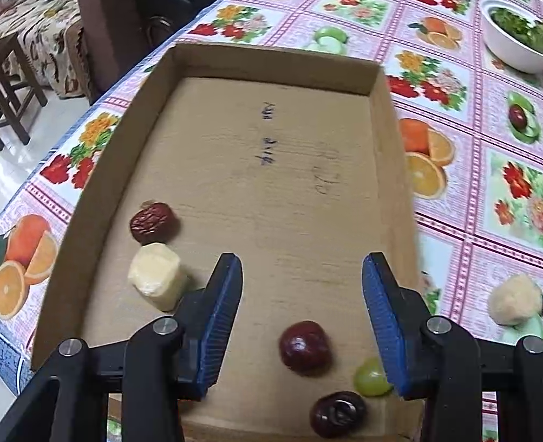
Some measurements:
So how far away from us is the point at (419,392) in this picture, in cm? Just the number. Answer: 6.6
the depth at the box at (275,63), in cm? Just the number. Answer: 28.7
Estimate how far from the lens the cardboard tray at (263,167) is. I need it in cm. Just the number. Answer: 25.1
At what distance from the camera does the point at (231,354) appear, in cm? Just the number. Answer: 18.4
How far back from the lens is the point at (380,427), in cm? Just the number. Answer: 16.0
